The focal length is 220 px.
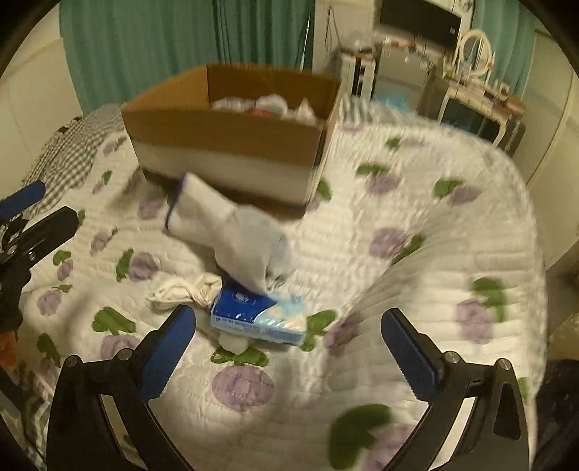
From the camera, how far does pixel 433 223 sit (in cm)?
20.9

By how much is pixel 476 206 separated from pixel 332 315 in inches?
7.70

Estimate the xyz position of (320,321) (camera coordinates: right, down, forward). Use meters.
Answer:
(0.030, 0.073, 0.197)

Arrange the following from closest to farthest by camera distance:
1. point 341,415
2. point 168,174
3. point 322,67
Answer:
point 341,415
point 168,174
point 322,67

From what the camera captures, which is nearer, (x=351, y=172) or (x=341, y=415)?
(x=341, y=415)

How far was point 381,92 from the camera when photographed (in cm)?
134.5

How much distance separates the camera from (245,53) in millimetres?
1541

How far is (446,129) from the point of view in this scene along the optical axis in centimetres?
33.1

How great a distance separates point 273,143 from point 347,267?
0.14 m

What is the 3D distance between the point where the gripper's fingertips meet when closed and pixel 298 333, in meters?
0.04

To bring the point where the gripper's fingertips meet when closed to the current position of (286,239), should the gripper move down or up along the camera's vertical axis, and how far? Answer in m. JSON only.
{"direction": "up", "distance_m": 0.040}

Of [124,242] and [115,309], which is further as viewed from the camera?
[124,242]

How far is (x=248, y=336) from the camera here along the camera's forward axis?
16.0 cm

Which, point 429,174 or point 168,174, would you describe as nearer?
point 168,174

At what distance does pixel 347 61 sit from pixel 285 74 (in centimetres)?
148.0

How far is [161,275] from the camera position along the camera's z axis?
0.19m

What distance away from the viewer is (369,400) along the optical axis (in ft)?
0.35

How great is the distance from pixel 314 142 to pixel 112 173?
407 millimetres

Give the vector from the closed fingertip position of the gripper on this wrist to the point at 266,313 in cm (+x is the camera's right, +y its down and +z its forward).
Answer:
(-1.7, 1.6, 3.3)

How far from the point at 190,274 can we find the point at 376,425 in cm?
19.1

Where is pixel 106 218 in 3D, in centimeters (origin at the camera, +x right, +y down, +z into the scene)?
(-28.6, -3.9, 26.3)

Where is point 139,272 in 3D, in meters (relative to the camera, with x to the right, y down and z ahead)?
(-0.156, 0.031, 0.195)

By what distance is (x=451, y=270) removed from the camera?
14.6 cm

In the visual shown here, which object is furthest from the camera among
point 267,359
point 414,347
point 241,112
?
point 267,359

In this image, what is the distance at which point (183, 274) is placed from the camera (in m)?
0.19

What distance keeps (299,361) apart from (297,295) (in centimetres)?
6.7

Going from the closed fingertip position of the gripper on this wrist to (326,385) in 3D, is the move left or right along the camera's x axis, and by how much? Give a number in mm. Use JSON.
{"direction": "right", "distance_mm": 28}
